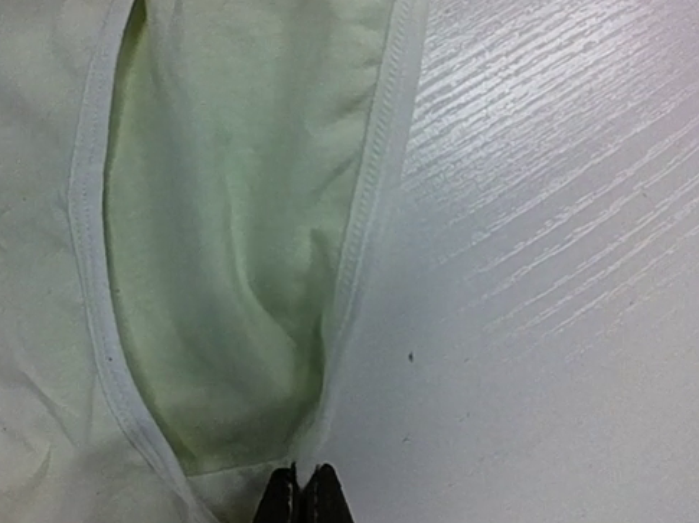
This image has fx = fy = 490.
Question: Give the depth of the point at (604, 42) relative to the camera. Report lengths in inches. Return JSON.
Answer: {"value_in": 3.6}

Question: Please report the distance between the lens and the point at (443, 267). Report lengths in inches. Return JSON.
Answer: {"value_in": 3.9}

Question: Measure the point at (627, 65) to the point at (643, 382), straight line. Report lengths in inches. Return JSON.
Answer: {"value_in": 2.8}

Question: Depth of the point at (546, 360) from the viewer (inches)? Return JSON.
Answer: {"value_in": 3.9}

Question: Report the depth value at the point at (532, 235). Report lengths in inches. Return JSON.
Answer: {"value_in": 3.8}

Question: Please tell me the depth of the point at (643, 382) as seen from the camera. Report lengths in inches. Return JSON.
Answer: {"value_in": 3.8}

Question: So how far away from us is the point at (551, 435) in this picture (inches)? Return JSON.
Answer: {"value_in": 3.9}

